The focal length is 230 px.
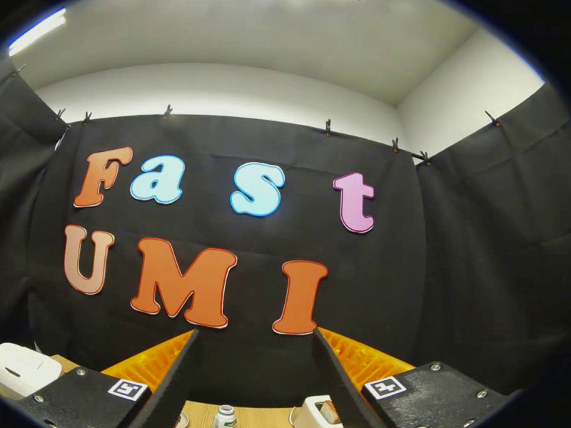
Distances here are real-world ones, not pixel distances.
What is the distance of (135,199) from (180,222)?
0.212 metres

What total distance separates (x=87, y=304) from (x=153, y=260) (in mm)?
366

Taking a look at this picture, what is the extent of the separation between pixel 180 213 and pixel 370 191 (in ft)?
2.365

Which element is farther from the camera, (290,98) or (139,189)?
(290,98)

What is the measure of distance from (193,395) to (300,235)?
776mm

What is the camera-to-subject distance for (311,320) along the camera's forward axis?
26.75 inches

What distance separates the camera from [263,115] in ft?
4.590

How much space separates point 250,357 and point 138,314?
1.352ft

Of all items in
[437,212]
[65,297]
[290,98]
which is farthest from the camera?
[290,98]

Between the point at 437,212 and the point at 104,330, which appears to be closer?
the point at 104,330

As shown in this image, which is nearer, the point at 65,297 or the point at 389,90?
the point at 65,297

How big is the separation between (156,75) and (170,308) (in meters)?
1.793

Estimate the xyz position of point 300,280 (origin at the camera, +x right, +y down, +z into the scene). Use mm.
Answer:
(54, 244, 716)

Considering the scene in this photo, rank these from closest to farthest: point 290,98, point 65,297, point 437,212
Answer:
point 65,297 < point 437,212 < point 290,98

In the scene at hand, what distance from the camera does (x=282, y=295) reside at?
0.692 meters

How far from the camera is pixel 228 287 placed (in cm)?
66.9

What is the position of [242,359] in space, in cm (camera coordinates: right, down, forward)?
(-12.5, 53.5, 59.6)

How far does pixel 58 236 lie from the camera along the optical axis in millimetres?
563

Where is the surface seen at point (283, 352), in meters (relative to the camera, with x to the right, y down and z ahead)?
(0.007, 0.514, 0.626)

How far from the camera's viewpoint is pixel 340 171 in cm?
89.1

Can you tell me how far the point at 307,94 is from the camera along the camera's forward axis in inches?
65.19

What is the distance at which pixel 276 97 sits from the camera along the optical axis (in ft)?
4.941

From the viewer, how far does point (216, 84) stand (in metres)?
1.369
